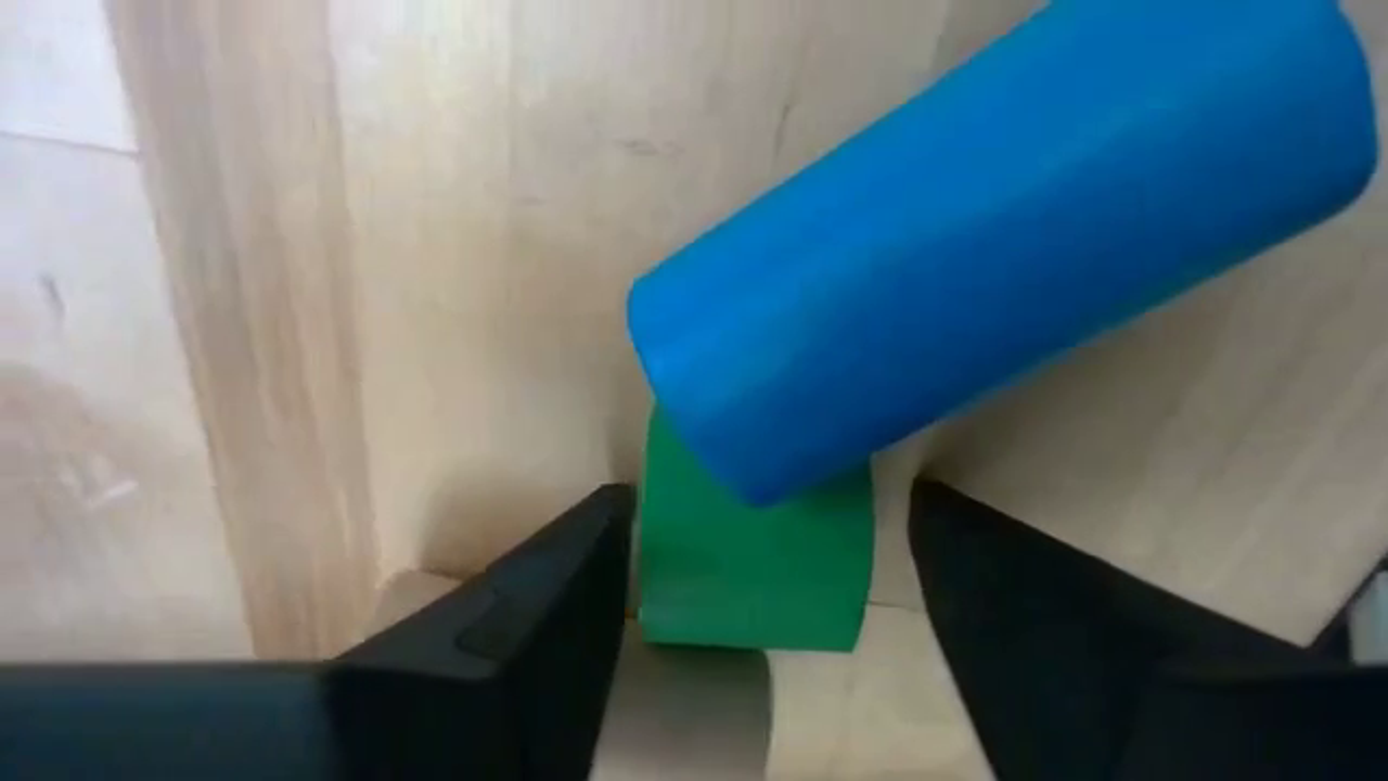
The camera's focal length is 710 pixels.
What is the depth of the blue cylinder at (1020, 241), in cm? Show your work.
True size ~ 2.6 cm
Opposite edges: (937, 81), (1074, 345)
Size in pixels = sqrt((1074 - 937)**2 + (345 - 81)**2) = 297 px
Distance from the camera = focal length * true size / size in pixels = 710 * 2.6 / 297 = 6.2 cm
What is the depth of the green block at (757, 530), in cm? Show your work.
True size ~ 2.7 cm
Opposite edges: (639, 521), (873, 540)
Size in pixels = sqrt((873 - 639)**2 + (540 - 521)**2) = 235 px
Distance from the camera = focal length * true size / size in pixels = 710 * 2.7 / 235 = 8.2 cm
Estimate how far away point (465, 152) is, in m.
0.082
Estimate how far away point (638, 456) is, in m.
0.103
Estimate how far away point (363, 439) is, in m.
0.105
